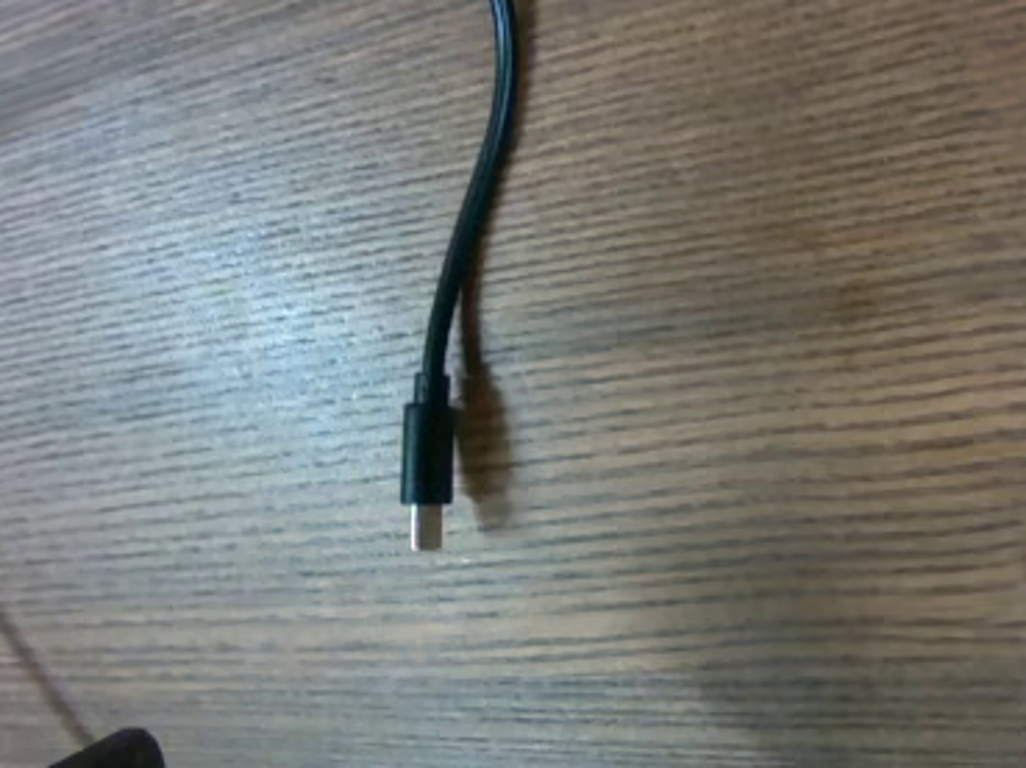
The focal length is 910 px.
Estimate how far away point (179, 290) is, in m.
0.162
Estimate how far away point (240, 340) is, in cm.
16.0
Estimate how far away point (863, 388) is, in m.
0.128
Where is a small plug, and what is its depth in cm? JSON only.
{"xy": [429, 421], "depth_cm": 14.2}
